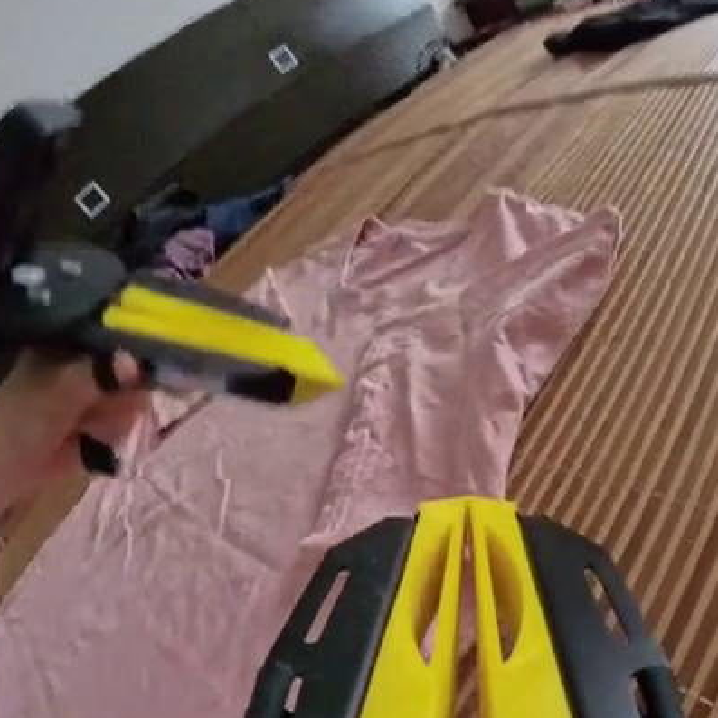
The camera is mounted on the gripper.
I want to know how far the surface at (387, 624) is from the camera.
3.0 inches.
Which is farther out, the surface at (156, 62) or the surface at (15, 570)?
The surface at (156, 62).
distance from camera to the surface at (252, 40)?
67.7 inches.
Say the depth of the surface at (400, 58).
77.7 inches.
Between the surface at (49, 498) and the surface at (170, 624), what's closest to the camera?
The surface at (170, 624).
Distance of the surface at (49, 498) relative to the surface at (156, 62)?
57.8 inches.
